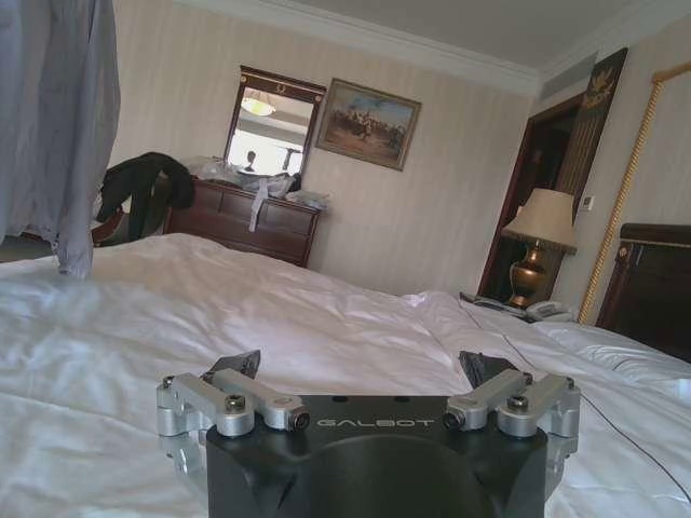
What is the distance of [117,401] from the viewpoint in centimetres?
51.4

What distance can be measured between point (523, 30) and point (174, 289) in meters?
3.280

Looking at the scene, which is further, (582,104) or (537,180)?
(537,180)

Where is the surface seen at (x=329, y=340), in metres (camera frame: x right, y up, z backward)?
(-0.023, -0.175, -0.941)

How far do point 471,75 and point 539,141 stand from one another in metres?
0.839

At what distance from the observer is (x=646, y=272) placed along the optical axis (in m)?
1.896

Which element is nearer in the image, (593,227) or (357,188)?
(593,227)

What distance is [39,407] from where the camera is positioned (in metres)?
0.465

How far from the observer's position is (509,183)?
381.2cm

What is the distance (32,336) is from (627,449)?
2.934ft

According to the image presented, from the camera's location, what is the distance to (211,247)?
1777 mm

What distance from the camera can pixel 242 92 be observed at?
11.903 feet

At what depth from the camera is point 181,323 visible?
813 millimetres

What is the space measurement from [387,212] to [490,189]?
966 millimetres

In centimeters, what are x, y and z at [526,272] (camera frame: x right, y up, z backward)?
(112.1, -6.4, -253.5)

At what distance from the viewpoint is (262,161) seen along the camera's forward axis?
371.2cm

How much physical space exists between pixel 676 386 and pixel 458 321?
0.633 m

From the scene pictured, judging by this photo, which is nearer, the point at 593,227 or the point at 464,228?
the point at 593,227

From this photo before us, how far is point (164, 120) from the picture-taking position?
12.149 feet

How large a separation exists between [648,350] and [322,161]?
9.329ft

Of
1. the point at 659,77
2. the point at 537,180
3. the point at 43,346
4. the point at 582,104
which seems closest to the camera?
the point at 43,346

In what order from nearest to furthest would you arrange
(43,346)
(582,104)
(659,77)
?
(43,346) → (659,77) → (582,104)

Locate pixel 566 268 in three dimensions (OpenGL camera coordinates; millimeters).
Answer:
(1401, -39, -2601)
